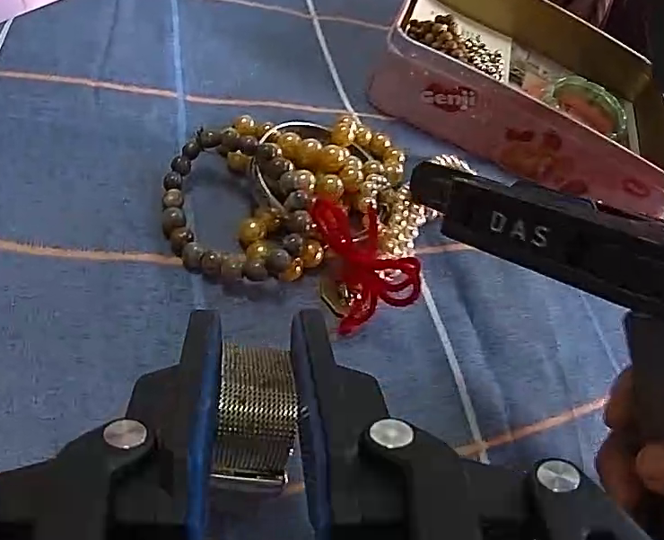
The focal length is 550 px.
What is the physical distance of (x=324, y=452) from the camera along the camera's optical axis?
0.080 meters

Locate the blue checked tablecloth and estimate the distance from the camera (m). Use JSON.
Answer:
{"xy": [30, 140], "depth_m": 0.193}

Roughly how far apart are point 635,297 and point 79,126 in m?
0.212

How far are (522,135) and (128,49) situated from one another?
209mm

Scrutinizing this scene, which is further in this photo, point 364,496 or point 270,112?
point 270,112

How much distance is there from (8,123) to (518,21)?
0.355 metres

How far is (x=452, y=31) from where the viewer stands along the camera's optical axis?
0.311 m

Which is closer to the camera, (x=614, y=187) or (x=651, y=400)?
(x=651, y=400)

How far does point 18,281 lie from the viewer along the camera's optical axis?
162mm

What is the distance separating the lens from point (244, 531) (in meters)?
0.148

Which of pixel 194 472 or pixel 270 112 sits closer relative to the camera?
pixel 194 472

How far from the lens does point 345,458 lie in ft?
0.257

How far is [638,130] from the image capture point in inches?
14.29

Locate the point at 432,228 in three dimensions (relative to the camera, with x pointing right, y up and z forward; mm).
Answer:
(47, 18, 251)

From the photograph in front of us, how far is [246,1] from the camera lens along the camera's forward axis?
0.305 metres

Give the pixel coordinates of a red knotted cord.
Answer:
[366, 275]

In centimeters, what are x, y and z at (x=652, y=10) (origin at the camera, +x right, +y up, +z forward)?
(9.9, 7.1, 13.2)

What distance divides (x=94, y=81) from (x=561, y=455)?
0.840 ft

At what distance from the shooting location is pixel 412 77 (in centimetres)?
27.3
